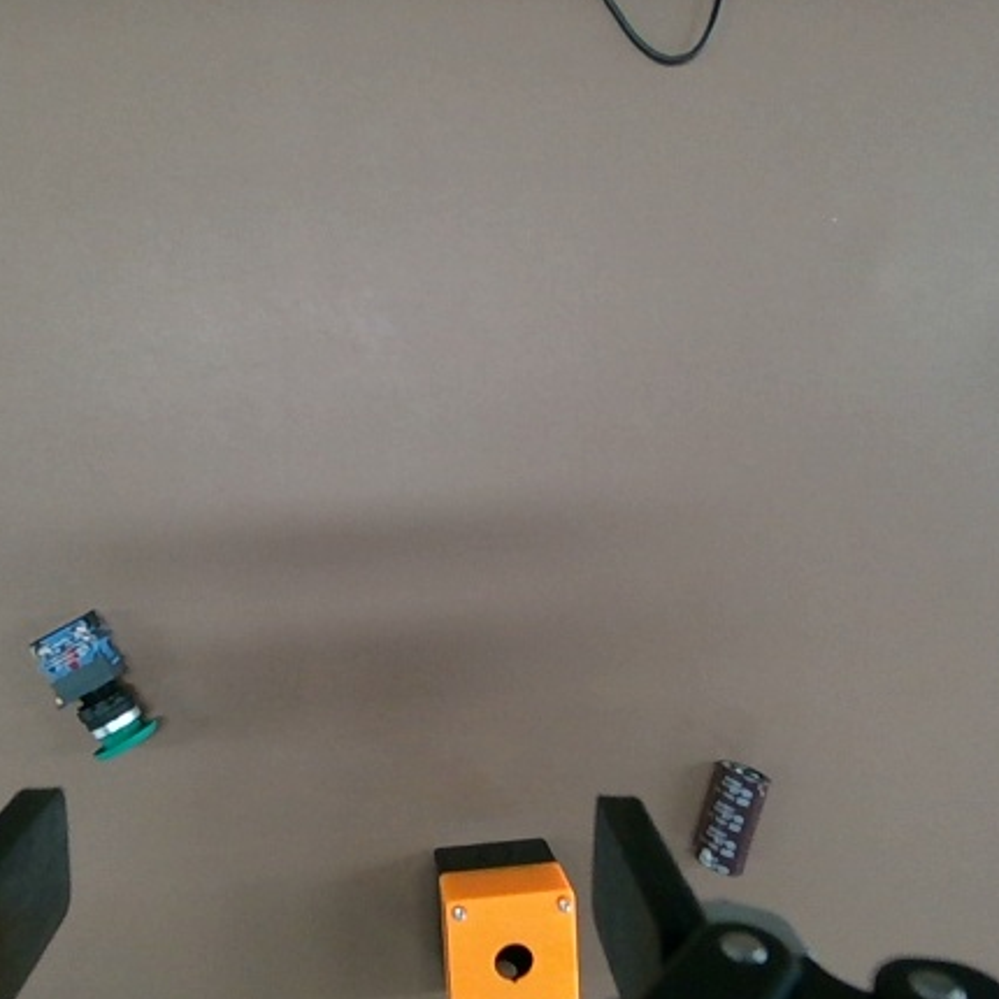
From the fingertips, how would one move along the gripper's axes to arrive at the orange cube, in meters? Leave out the unit. Use signs: + is right and up and forward.
Answer:
0.079, -0.240, 0.320
